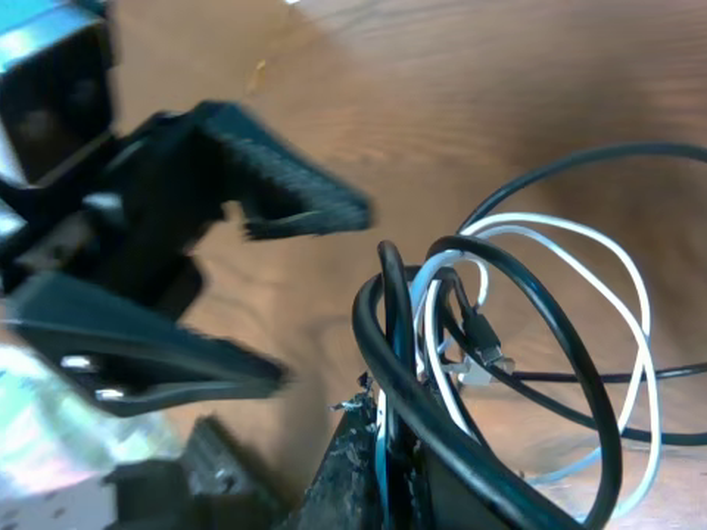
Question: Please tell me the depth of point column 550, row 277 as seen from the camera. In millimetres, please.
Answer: ~359 mm.

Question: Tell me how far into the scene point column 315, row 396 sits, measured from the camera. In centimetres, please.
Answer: ~51.6 cm.

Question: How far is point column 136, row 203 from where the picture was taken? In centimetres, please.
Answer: ~18.2 cm.

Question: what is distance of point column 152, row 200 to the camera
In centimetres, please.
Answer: ~19.0 cm.

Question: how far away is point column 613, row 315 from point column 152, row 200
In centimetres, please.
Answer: ~29.1 cm.

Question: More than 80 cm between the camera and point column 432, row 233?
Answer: Nope.

